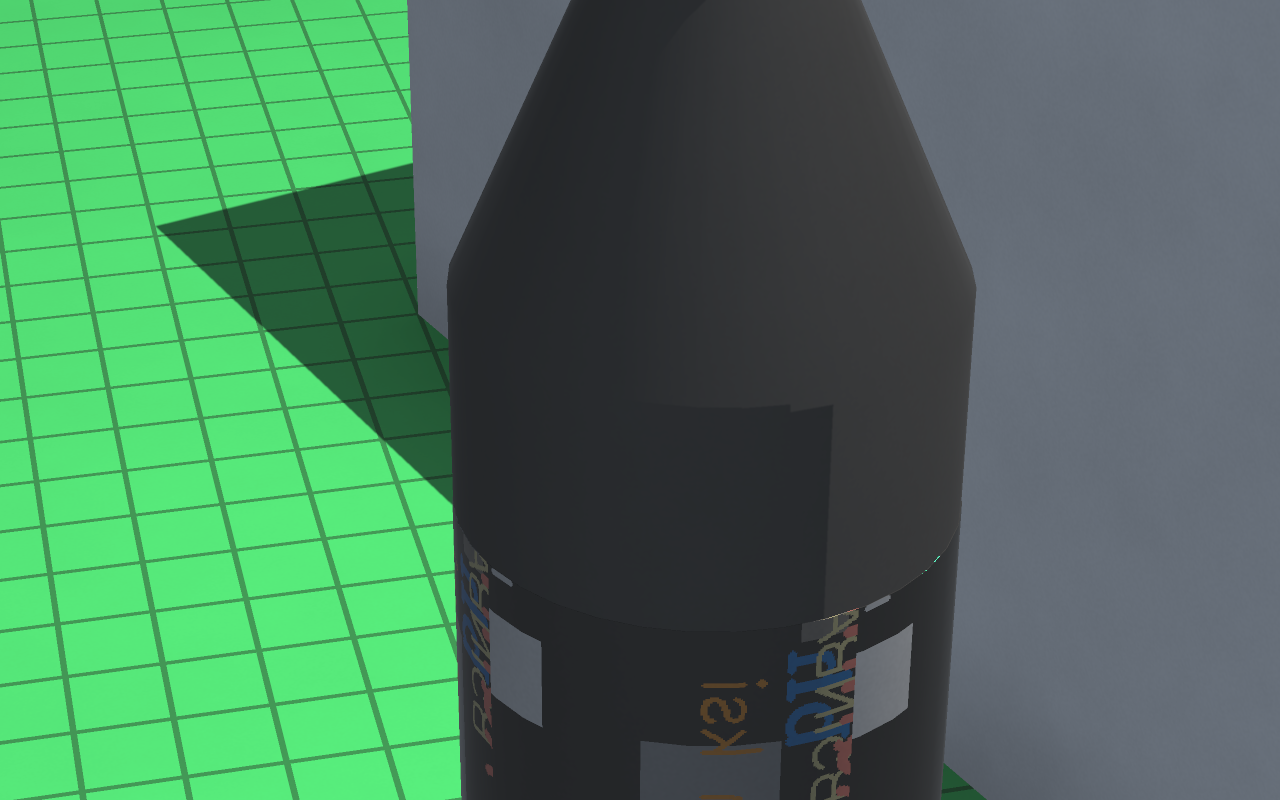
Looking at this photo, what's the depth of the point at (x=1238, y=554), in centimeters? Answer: The depth is 52.6 centimetres.
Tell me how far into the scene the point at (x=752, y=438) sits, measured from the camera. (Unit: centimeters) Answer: That's 39.2 centimetres.
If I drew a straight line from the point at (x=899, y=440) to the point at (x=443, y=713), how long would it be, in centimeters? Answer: Approximately 26.2 centimetres.
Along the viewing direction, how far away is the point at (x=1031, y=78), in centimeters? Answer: I'd estimate 54.2 centimetres.
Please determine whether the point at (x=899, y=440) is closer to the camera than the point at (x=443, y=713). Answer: Yes.
